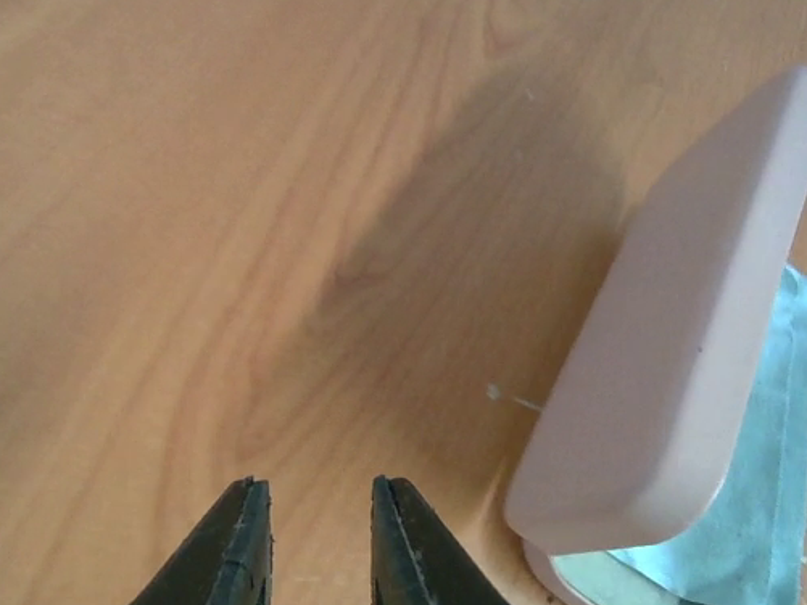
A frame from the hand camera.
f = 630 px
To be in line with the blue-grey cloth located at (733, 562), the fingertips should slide 0.130 metres right.
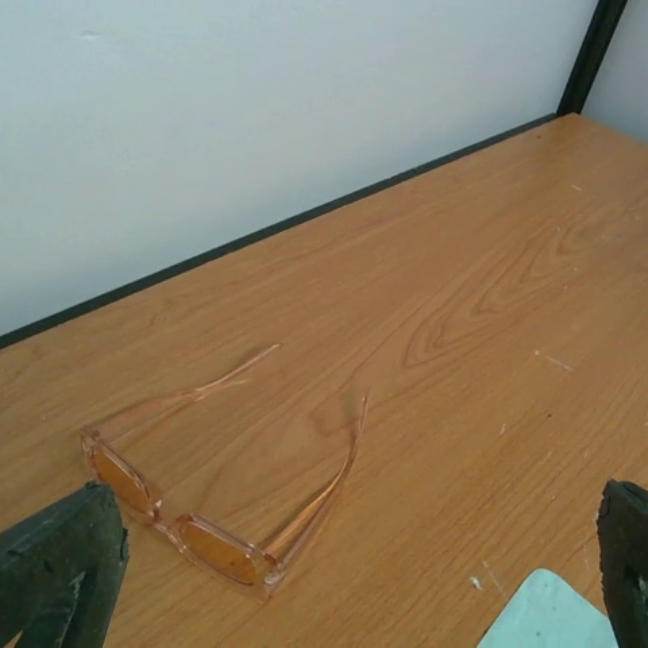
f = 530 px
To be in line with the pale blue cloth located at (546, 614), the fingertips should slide 0.108 metres right.
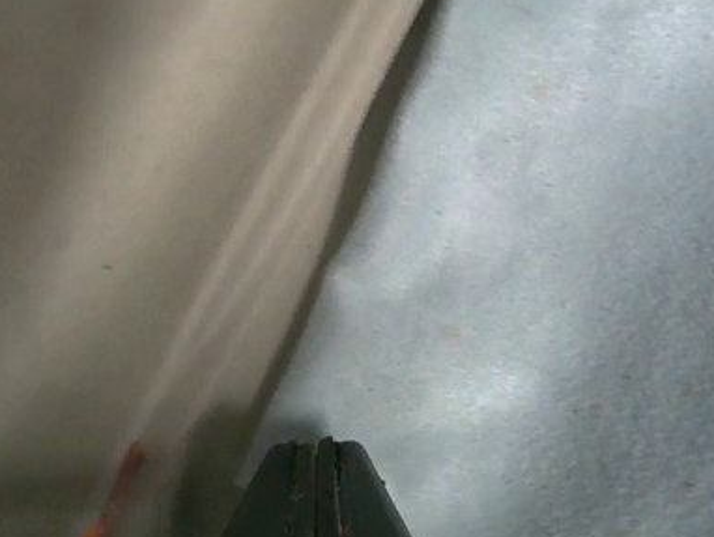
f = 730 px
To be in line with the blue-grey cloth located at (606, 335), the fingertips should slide 0.037 metres right.
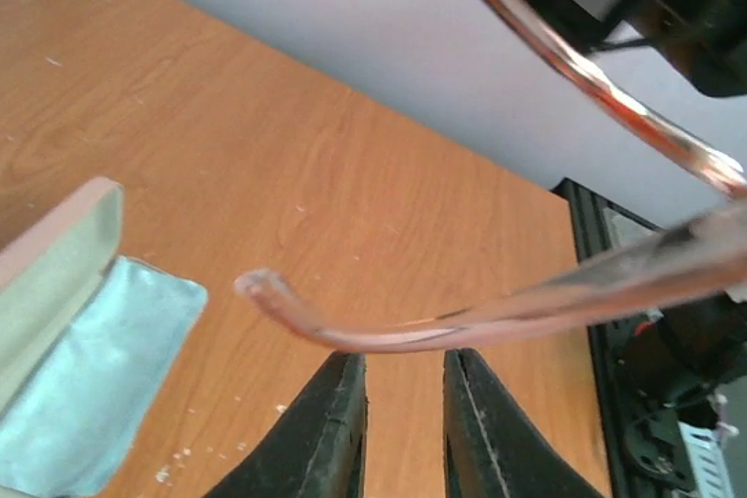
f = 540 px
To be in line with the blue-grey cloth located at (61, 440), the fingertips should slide 0.179 metres left.
